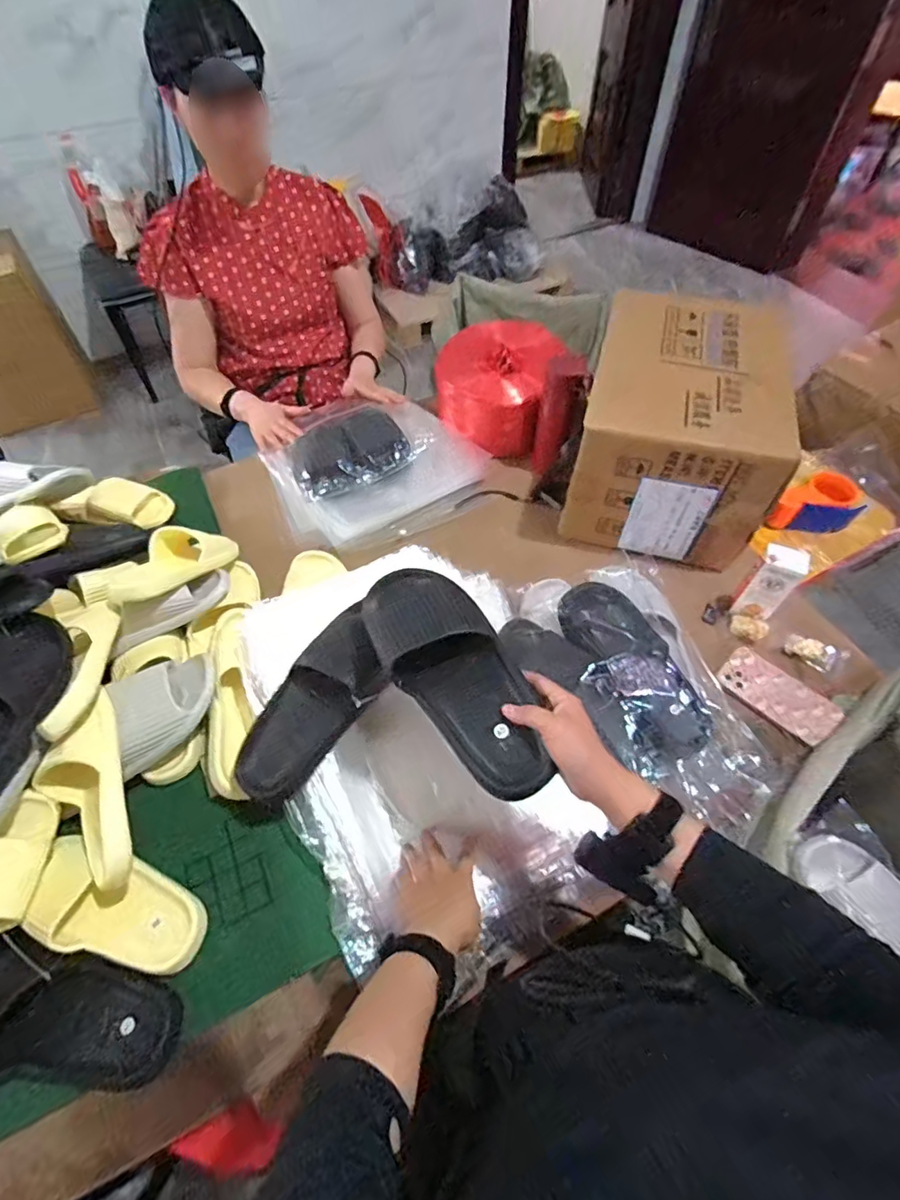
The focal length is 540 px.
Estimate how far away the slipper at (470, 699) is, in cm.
54.6
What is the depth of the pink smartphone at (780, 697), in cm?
78.4
